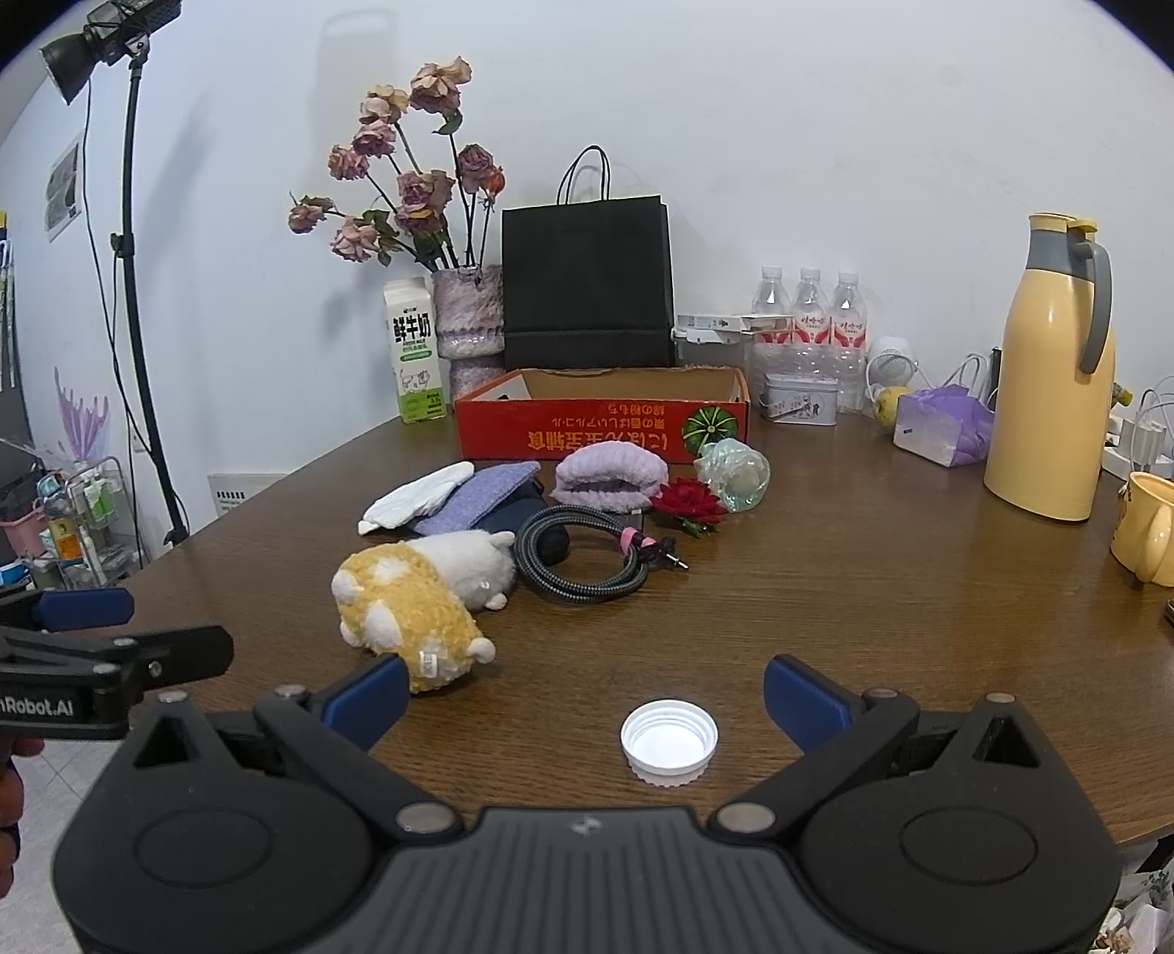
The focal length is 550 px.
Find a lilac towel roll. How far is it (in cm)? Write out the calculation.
Location: (608, 478)
Opposite edges: (556, 466), (665, 485)
Apparent span = √((665 − 556)² + (485 − 466)²) = 111 px
Real span ≈ 9.5 cm
Depth = focal length × real span / apparent span = 550 × 9.5 / 111 = 47.1 cm
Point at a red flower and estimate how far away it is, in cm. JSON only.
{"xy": [688, 503], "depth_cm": 42.3}
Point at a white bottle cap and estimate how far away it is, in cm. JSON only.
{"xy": [670, 742], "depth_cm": 22.4}
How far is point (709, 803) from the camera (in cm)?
20.4
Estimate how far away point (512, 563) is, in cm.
35.3
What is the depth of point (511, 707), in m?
0.27
